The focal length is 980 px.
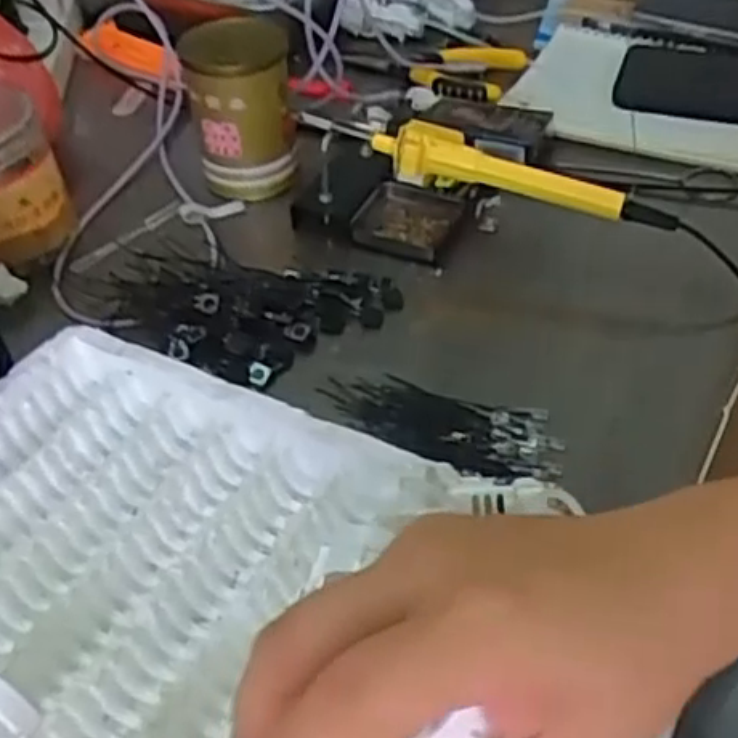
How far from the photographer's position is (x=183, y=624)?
424 millimetres

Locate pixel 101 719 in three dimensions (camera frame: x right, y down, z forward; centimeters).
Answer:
(-10.5, 13.8, 39.8)

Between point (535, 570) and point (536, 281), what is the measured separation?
0.409m

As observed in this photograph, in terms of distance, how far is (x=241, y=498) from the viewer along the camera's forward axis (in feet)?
1.469

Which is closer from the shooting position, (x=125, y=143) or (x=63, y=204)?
(x=63, y=204)

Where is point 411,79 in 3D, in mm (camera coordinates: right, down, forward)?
(33, -224, 754)

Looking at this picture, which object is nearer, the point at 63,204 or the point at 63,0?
the point at 63,204

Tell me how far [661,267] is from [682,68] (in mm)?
197

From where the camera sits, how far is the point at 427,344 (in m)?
0.643

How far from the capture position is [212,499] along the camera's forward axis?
474mm

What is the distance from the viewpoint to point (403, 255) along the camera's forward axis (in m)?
0.610

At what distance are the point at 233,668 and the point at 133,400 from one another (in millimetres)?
163

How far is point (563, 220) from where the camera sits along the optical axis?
63.3cm

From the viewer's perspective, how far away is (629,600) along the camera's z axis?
25.6cm

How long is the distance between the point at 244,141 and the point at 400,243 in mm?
123

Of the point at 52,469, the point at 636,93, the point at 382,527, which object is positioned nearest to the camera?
the point at 382,527

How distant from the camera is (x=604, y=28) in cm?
78.5

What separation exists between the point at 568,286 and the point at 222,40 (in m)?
0.282

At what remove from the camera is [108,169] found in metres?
0.927

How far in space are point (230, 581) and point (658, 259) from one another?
349 millimetres

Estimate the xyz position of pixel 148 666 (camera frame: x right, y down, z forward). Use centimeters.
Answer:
(-8.9, 12.1, 40.8)

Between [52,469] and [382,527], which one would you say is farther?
[52,469]

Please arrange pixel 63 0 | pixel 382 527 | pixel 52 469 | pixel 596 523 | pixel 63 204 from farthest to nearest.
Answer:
pixel 63 0, pixel 63 204, pixel 52 469, pixel 382 527, pixel 596 523
